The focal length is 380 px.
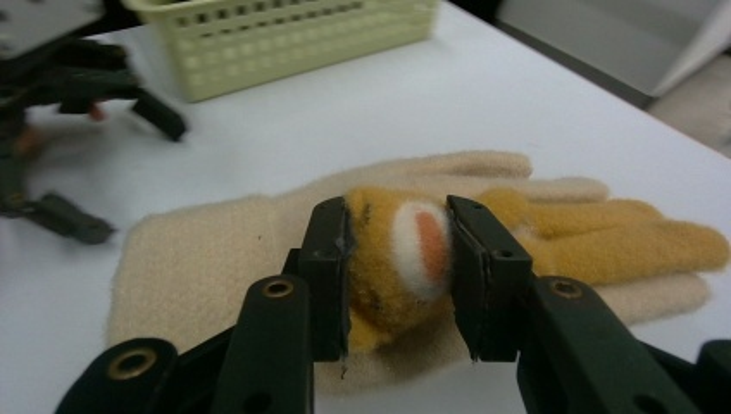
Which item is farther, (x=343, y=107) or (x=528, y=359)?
(x=343, y=107)

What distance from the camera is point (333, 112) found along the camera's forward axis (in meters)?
0.33

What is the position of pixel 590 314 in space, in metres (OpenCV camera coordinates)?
(0.038, 0.018, 0.063)

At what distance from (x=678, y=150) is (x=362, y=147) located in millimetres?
280

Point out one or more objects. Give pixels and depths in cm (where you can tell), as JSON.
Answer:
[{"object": "cream glove", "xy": [197, 259]}, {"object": "pale yellow basket", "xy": [285, 33], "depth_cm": 31.8}]

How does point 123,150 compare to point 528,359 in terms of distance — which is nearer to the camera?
point 528,359

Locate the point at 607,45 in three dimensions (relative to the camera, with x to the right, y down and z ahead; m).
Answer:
(0.830, -0.550, 1.271)

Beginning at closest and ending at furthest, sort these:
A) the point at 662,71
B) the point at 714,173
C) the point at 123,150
the point at 123,150
the point at 714,173
the point at 662,71

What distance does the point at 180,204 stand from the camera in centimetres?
25.5

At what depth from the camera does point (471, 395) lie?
0.19 m

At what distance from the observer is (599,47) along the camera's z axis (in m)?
1.29

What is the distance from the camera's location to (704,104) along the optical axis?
128.6 centimetres

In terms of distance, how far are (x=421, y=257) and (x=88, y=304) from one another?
0.21m

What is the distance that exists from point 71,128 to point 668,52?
4.971 feet

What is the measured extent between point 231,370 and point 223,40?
30.2cm

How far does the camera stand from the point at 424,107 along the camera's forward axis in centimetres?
33.9

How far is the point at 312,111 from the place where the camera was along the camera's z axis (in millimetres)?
325

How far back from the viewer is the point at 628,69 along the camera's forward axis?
1256 mm
